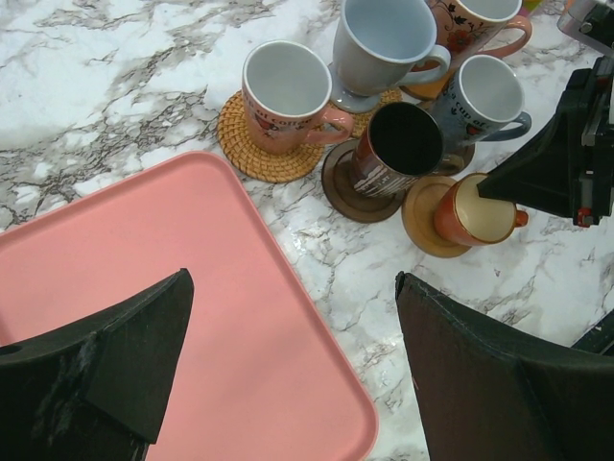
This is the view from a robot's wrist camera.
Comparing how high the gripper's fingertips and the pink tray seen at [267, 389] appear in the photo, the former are higher.
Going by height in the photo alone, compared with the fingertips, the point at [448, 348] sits lower.
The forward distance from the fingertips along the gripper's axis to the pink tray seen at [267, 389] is 0.022 m.
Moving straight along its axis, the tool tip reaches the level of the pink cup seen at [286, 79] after 0.221 m.
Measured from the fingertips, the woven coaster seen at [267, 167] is 0.230 m away.
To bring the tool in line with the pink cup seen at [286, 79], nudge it left.
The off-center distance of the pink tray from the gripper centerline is 0.029 m to the left.
